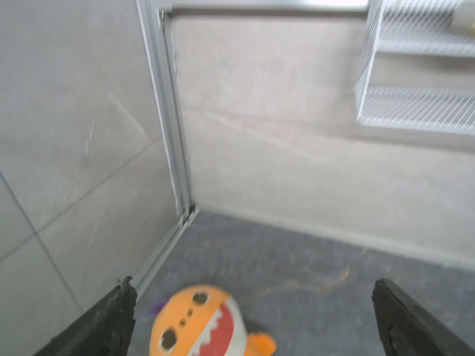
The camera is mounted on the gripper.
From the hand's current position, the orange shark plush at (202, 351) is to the left.
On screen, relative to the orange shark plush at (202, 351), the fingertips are higher.
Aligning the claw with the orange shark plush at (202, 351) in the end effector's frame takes 6.0 centimetres left and 22.7 centimetres down.
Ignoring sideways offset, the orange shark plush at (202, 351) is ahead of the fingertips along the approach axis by 9.6 centimetres.
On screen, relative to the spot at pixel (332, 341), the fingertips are higher.
